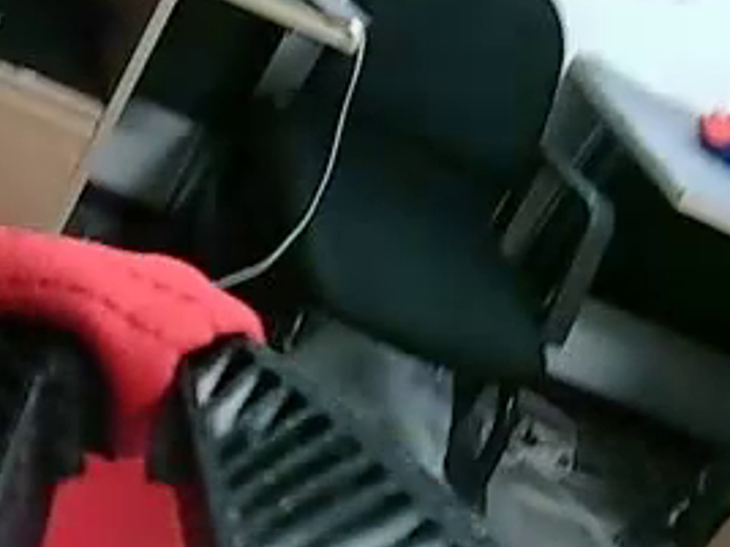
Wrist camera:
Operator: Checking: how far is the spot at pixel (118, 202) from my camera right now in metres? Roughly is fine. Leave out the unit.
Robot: 2.2
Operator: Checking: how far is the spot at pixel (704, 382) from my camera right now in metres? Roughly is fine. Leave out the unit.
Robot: 2.6
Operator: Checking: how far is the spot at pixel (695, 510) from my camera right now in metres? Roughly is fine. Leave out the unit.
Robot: 2.4
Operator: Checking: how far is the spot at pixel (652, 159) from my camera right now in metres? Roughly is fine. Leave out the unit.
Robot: 2.0
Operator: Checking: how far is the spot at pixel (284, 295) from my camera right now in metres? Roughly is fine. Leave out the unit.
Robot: 1.9
